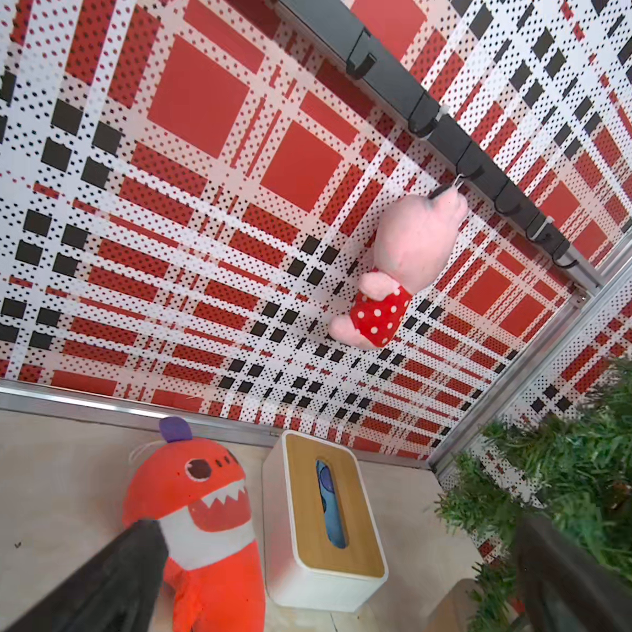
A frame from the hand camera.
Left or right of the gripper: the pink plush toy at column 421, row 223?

right

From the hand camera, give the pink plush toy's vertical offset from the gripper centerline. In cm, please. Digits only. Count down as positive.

-0.3

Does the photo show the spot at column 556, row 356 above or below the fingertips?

above

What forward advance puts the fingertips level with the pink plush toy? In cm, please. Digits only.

32.5

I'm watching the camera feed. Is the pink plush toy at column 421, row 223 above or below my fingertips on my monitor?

above

